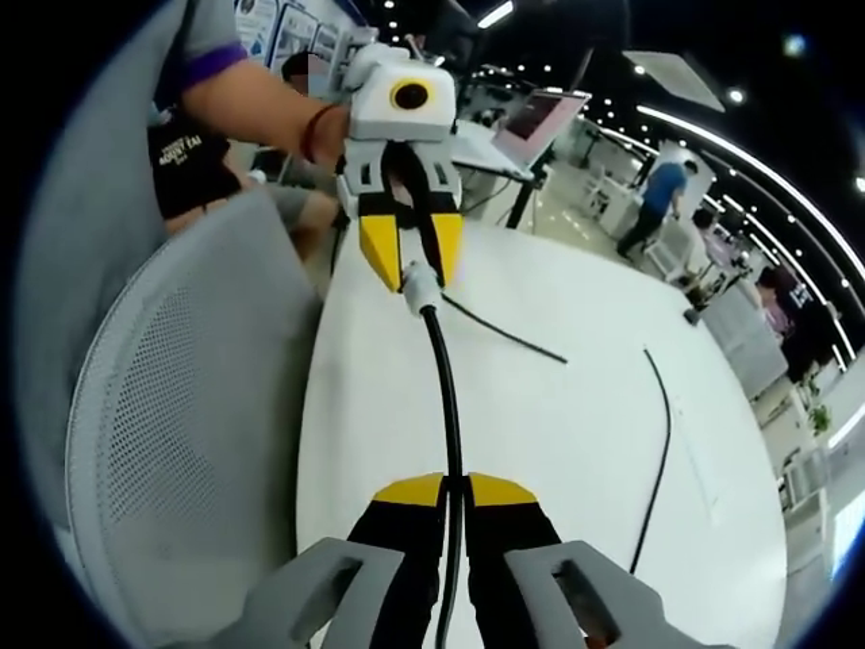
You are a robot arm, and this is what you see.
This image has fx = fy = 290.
From where this photo was taken, how far away is the gland at (421, 284)? A rough figure will do. about 0.15 metres
Tell me how wide the gland at (421, 284) is. A rough figure will do. about 0.02 metres
